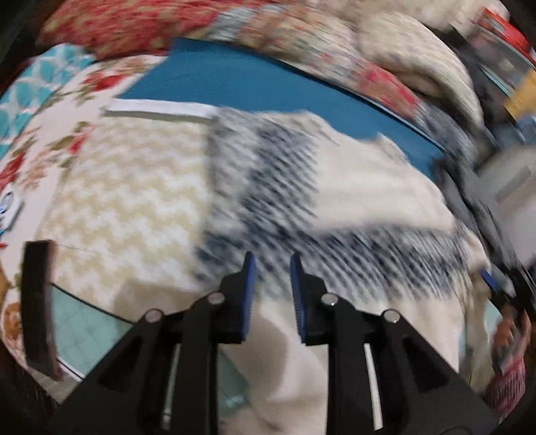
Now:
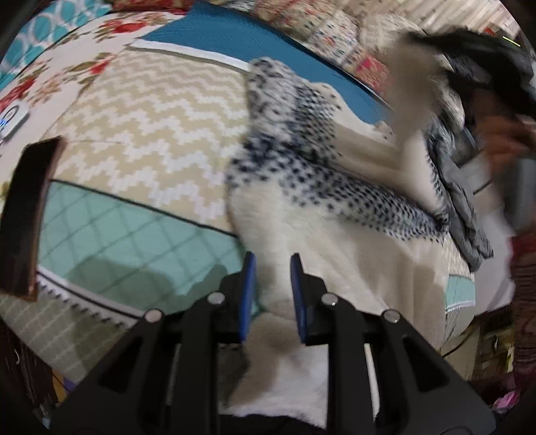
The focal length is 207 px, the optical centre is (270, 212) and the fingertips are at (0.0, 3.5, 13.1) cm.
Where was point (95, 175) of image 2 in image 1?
[84, 288]
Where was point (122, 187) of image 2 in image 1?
[106, 301]
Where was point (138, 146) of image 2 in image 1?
[112, 254]
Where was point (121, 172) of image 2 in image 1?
[102, 286]
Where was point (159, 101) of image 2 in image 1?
[130, 194]
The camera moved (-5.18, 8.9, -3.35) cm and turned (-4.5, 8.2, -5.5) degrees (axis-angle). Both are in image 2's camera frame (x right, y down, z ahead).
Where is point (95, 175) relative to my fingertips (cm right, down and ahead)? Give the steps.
In image 1: (84, 288)
Lens distortion: too large to triangulate
Depth by eye ~ 15.1 cm
Right of the camera ~ -17.8 cm
Down from the camera ~ -3.8 cm
From the fingertips = (right, down, depth) - fingertips = (-17.8, -3.8, 15.1) - (0.0, 3.5, 13.1) = (-17.8, -7.3, 2.0) cm
Is that point where the fingertips would close? no
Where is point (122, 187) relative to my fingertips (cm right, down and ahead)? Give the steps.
In image 1: (106, 301)
Lens distortion: too large to triangulate
Depth by eye ~ 16.2 cm
Right of the camera ~ -14.4 cm
Down from the camera ~ -2.5 cm
From the fingertips = (right, down, depth) - fingertips = (-14.4, -2.5, 16.2) - (0.0, 3.5, 13.1) = (-14.4, -6.0, 3.1) cm
Is that point where the fingertips would close? no
